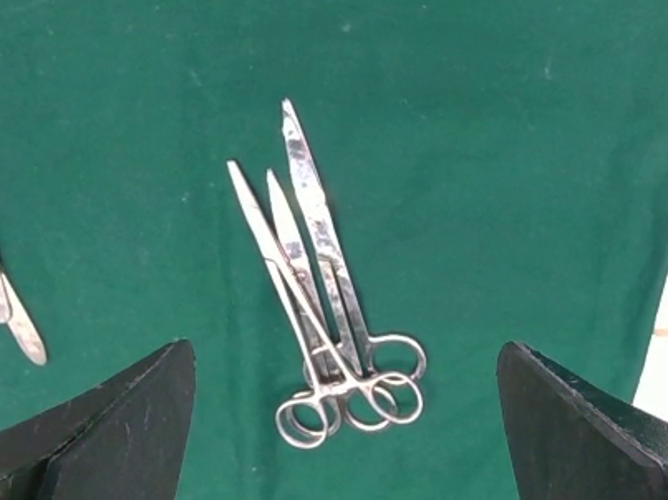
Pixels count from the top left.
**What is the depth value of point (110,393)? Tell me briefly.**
Approximately 0.110m.

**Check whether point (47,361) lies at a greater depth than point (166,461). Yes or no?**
Yes

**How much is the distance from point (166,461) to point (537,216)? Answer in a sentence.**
It comes to 0.177m.

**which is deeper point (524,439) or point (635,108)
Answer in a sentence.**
The farther one is point (635,108).

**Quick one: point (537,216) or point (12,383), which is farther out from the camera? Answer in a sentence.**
That's point (12,383).

